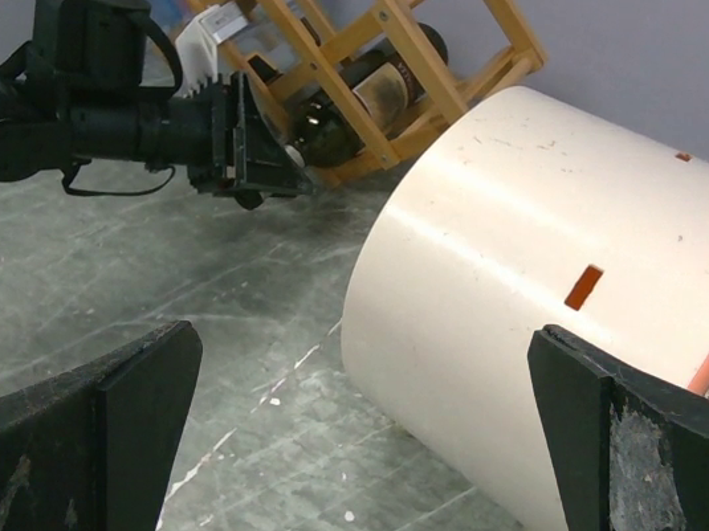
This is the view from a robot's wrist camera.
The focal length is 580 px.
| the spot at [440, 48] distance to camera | 62.9 centimeters |
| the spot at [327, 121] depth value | 55.2 centimeters |
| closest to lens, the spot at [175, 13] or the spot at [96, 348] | the spot at [96, 348] |
